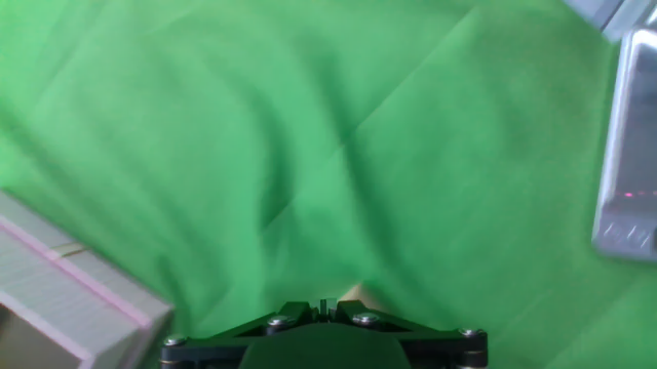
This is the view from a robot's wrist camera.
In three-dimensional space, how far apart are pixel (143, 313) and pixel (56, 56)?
18.1 cm
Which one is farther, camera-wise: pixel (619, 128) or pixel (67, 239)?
pixel (67, 239)
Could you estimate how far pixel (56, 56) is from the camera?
31.1 cm
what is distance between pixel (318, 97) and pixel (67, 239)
19.6 cm
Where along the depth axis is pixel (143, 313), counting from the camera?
30.7 cm
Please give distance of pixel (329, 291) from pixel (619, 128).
19.2 cm
